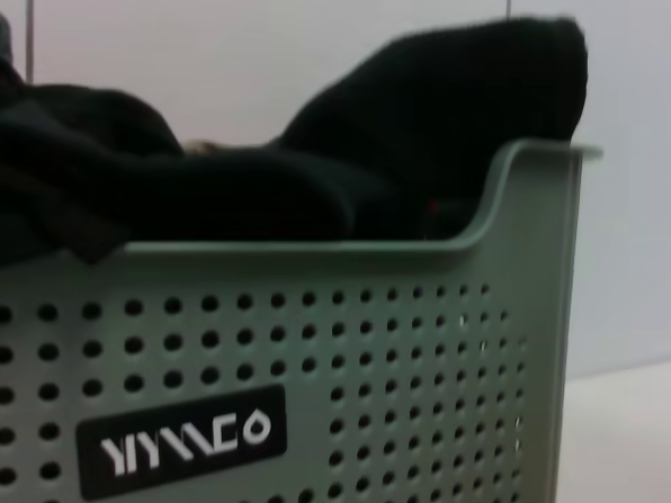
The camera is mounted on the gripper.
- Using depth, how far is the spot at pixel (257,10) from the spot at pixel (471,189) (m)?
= 0.279
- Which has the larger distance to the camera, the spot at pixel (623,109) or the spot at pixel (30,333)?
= spot at pixel (623,109)
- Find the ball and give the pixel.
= Ball not visible
